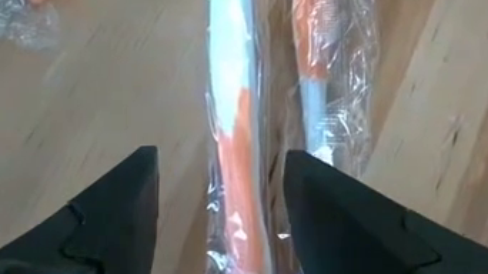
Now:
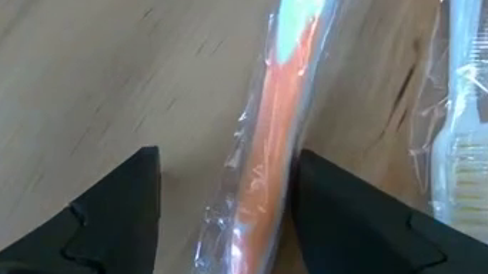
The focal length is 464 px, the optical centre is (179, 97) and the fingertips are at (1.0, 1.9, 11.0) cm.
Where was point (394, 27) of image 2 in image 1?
[265, 118]
